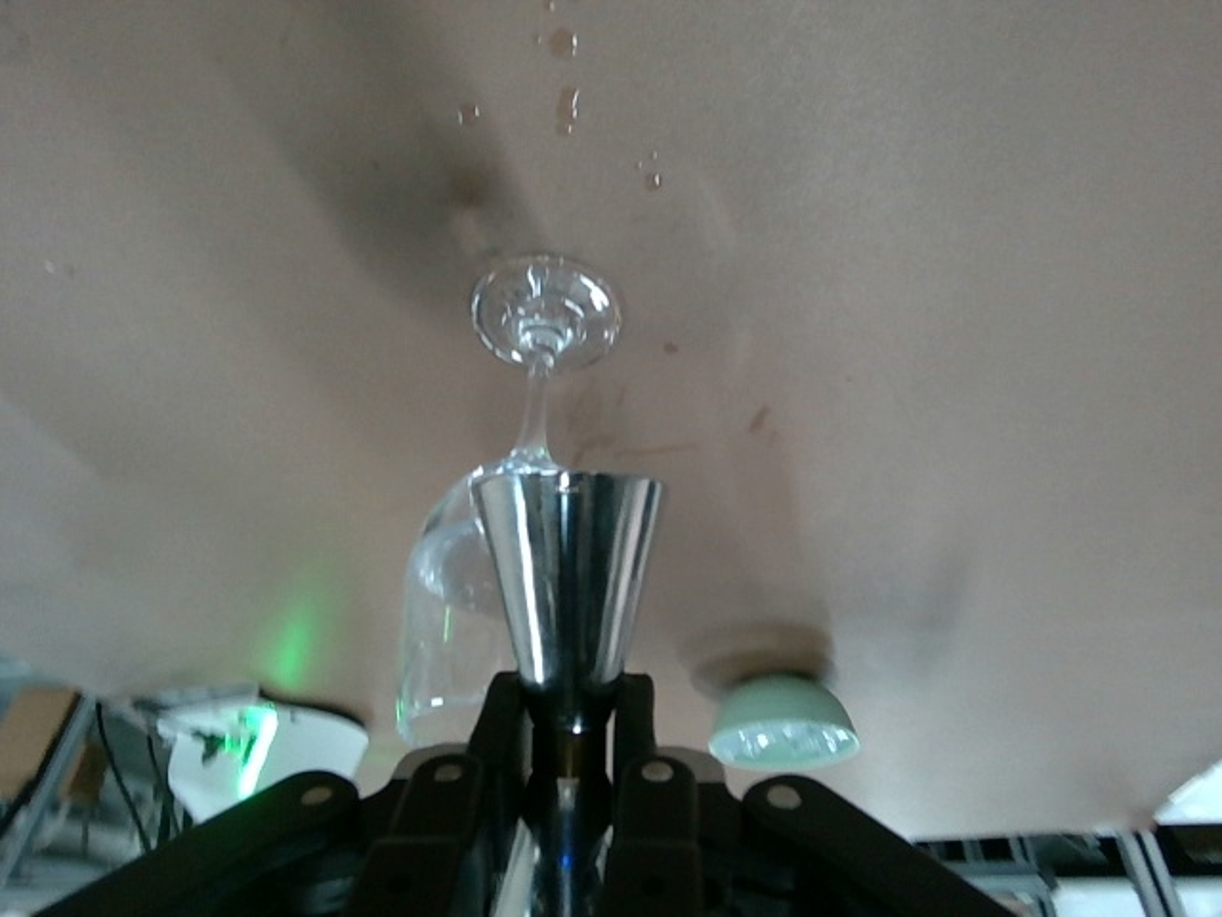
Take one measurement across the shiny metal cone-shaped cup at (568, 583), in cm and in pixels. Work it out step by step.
Actual span: about 5.1 cm
Edge pixels: (568, 472), (568, 730)
Span in pixels = 730 - 472 = 258 px
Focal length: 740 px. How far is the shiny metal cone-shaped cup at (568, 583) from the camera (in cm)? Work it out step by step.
Depth = focal length * actual span / span in pixels = 740 * 5.1 / 258 = 14.6 cm
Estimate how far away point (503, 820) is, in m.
0.130
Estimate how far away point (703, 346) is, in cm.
36.2
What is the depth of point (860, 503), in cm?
46.4
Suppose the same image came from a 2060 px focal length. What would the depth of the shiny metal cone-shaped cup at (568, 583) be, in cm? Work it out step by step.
Depth = focal length * actual span / span in pixels = 2060 * 5.1 / 258 = 40.7 cm
